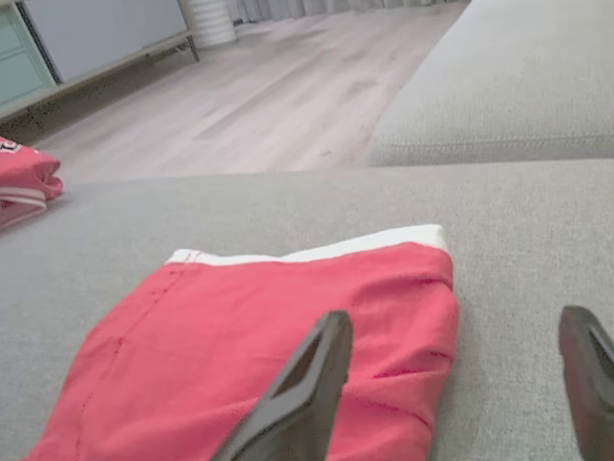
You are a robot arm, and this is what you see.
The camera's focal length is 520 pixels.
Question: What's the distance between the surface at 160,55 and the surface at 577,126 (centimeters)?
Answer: The distance is about 333.9 cm.

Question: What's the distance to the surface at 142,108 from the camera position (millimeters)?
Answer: It's about 2546 mm away.

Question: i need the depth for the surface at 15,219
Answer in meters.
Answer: It's about 0.565 m away.

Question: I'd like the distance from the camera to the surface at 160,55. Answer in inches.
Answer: It's 139.2 in away.

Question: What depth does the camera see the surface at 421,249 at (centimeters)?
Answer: Somewhere near 24.1 cm.

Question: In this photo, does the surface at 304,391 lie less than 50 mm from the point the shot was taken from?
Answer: no

